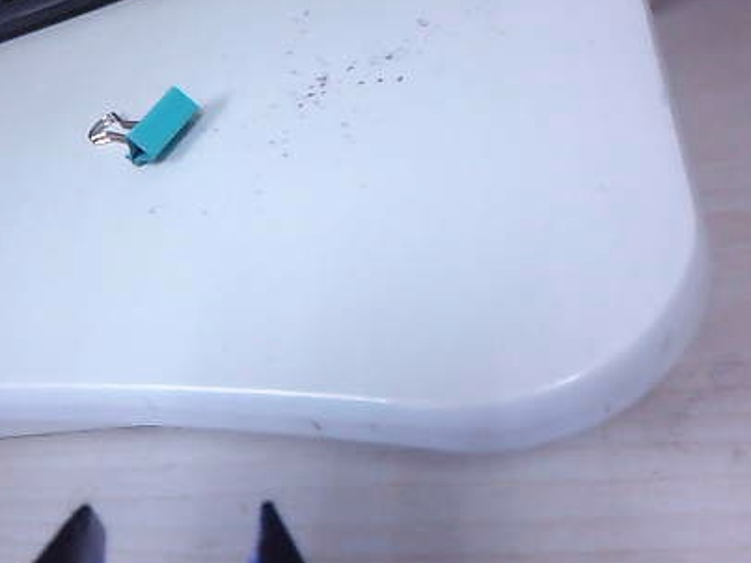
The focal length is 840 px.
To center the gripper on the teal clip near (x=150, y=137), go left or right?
left
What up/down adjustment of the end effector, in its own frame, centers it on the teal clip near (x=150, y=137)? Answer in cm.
5.1 cm down
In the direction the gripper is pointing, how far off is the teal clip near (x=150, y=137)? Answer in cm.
18.4 cm
